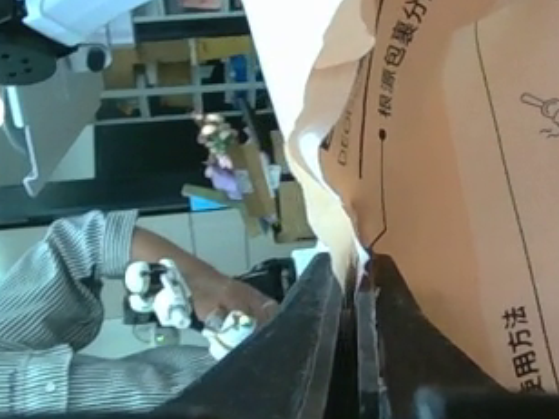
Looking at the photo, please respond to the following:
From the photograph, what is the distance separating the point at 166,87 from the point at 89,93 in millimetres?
3848

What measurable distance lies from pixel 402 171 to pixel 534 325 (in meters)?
0.037

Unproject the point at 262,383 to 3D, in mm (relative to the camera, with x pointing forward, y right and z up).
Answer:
(83, -2, -18)

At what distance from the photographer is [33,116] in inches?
31.54

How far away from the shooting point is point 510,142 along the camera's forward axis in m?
0.150

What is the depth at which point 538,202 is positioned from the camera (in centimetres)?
14.4

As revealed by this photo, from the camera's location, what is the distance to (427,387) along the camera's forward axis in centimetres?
8.1

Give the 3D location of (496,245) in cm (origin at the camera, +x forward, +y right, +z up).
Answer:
(14.1, 4.0, -0.7)

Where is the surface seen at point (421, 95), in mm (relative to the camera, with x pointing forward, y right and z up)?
(152, 29, 23)

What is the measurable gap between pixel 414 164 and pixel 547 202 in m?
0.026

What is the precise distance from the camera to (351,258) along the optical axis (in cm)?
12.7

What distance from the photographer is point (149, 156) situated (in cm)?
476.8

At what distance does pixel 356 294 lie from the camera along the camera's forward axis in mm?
119

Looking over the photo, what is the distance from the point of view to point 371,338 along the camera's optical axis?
0.320 feet

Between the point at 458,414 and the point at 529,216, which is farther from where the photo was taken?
the point at 529,216

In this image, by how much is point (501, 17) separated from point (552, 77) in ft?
0.057

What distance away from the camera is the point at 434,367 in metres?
0.086

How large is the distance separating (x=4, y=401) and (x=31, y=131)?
1.002ft

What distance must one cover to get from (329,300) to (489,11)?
0.083 metres
